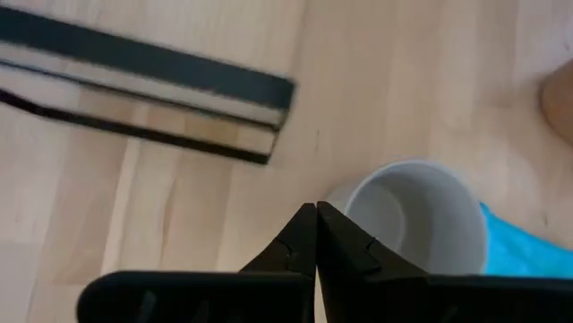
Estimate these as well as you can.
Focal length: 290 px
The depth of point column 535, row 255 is twenty-eight centimetres.
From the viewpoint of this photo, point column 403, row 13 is thirty-one centimetres away.
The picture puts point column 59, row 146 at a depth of twenty-five centimetres.
